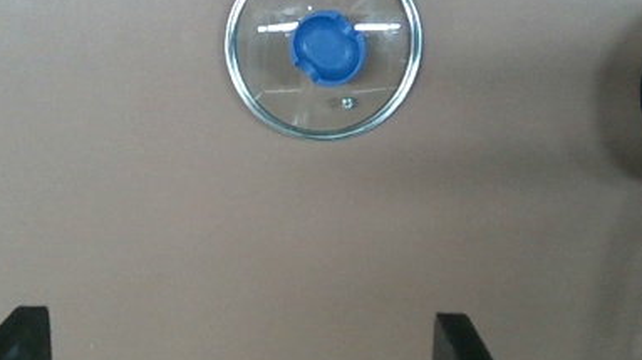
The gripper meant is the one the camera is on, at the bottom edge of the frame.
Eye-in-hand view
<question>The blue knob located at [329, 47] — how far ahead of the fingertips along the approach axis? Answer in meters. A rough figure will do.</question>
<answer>0.37 meters from the fingertips.</answer>
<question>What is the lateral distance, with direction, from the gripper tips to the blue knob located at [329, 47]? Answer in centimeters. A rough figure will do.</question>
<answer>Around 5 centimeters right.</answer>
